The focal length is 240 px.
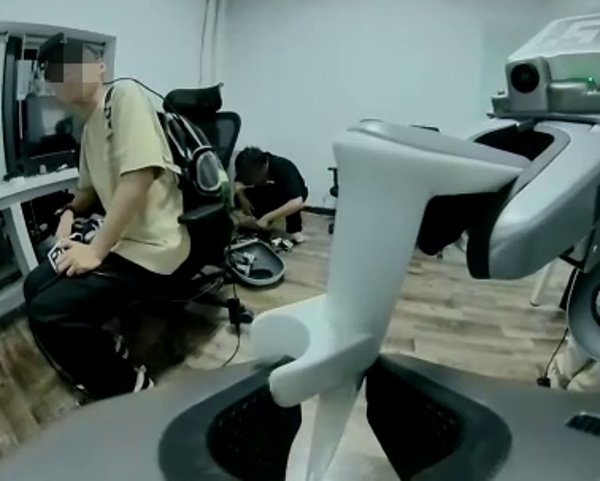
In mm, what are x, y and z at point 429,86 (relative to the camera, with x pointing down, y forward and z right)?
(-1564, 1921, 1245)

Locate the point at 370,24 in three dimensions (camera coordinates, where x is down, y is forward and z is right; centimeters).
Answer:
(-224.0, 188.5, 64.2)

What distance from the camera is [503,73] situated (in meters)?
1.563

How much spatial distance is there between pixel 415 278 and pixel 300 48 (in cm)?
259.6

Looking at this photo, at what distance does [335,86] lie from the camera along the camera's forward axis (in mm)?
2244

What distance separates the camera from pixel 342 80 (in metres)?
2.200

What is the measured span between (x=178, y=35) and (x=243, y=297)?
8.577 ft

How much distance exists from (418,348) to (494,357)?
39.5 centimetres

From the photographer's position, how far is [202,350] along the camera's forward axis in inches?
39.64

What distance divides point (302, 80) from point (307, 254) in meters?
1.907

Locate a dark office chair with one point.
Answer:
[208, 129]

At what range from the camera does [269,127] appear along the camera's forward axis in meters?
2.637

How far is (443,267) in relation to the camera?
1.672 metres

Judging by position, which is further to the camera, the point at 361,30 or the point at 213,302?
the point at 361,30

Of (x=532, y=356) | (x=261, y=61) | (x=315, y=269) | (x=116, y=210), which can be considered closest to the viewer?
(x=116, y=210)

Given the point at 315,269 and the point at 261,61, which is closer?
the point at 315,269

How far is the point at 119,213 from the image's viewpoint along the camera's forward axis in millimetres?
606

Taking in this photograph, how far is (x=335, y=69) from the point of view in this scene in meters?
2.178
